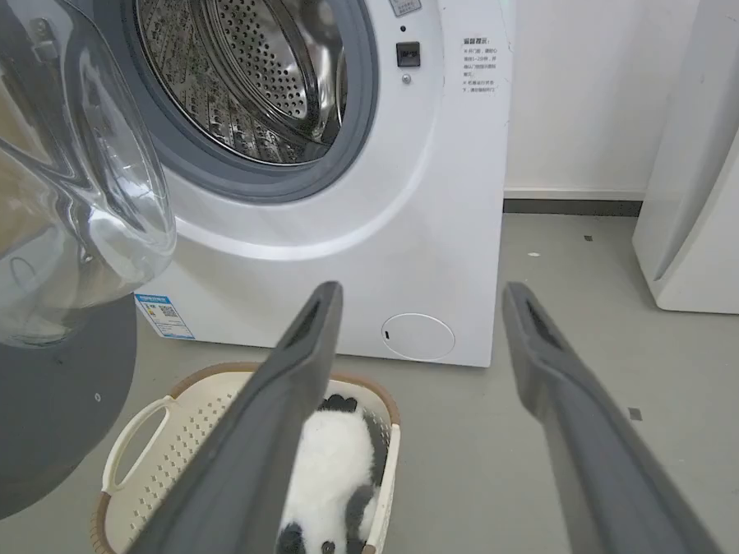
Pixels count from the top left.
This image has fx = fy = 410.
Tell which is farther away: the spot at column 209, row 214 or the spot at column 288, row 57.
A) the spot at column 209, row 214 B) the spot at column 288, row 57

B)

what depth is the spot at column 274, row 295 at
A) 2678 mm B) 1299 mm C) 630 mm

C)

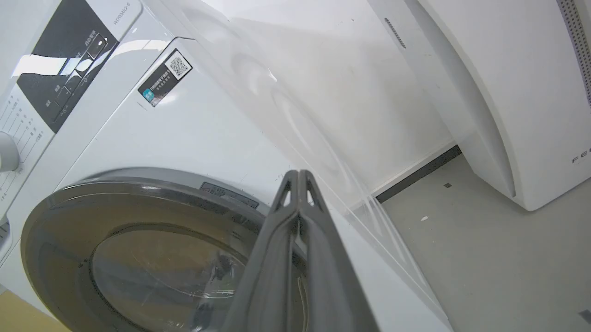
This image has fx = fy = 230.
Tell which is farther away: the spot at column 429, row 121 or the spot at column 293, row 157.
A) the spot at column 429, row 121 B) the spot at column 293, row 157

A)

what depth is the spot at column 111, row 41 at
A) 117 mm B) 225 mm C) 433 mm

B)

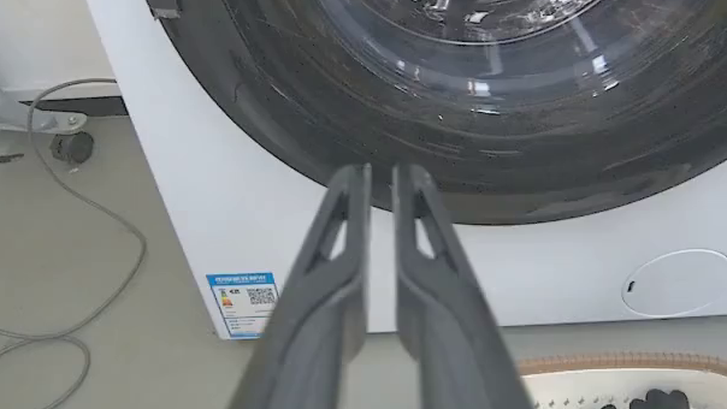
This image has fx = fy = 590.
Tell which is farther away: the spot at column 260, row 260 or the spot at column 46, row 144.
A) the spot at column 260, row 260 B) the spot at column 46, row 144

B)

what depth is the spot at column 117, row 403 at
A) 474 mm B) 685 mm

B)

